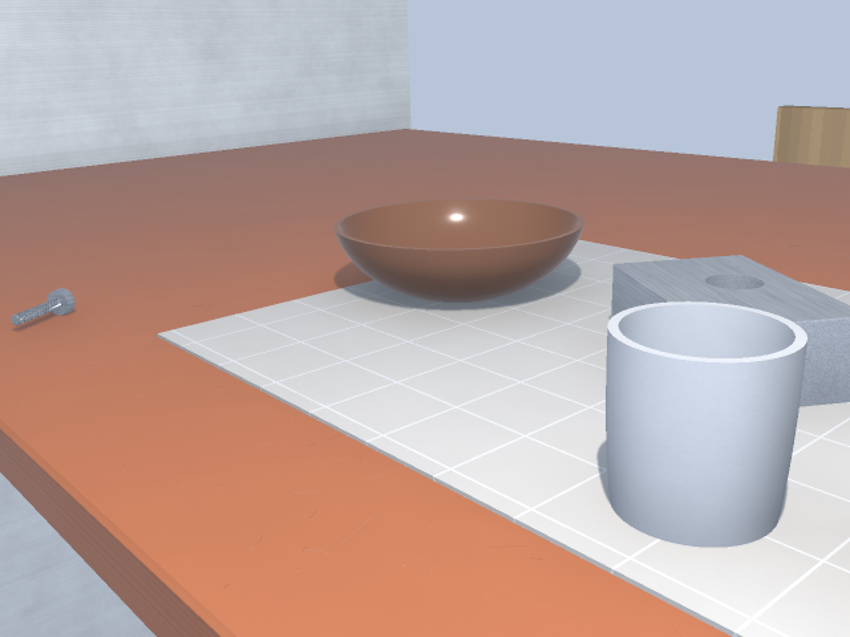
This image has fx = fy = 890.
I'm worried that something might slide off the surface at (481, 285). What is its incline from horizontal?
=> 45 degrees
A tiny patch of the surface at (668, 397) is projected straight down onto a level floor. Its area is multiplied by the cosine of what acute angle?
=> 90 degrees
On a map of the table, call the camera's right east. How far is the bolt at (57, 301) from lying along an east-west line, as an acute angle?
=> 71 degrees
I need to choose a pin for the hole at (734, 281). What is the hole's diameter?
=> 2.5 centimeters
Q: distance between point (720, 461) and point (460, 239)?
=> 34.1 centimeters
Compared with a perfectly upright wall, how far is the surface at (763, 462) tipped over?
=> 2 degrees
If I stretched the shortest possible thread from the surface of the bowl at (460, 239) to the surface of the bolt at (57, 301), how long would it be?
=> 14.9 centimeters
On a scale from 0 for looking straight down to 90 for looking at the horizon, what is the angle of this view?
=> 72 degrees
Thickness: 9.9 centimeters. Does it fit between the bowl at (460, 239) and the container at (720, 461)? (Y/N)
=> Y
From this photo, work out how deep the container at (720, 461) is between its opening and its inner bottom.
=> 5.3 centimeters
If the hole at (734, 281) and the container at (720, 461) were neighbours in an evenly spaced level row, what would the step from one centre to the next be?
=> 13.7 centimeters
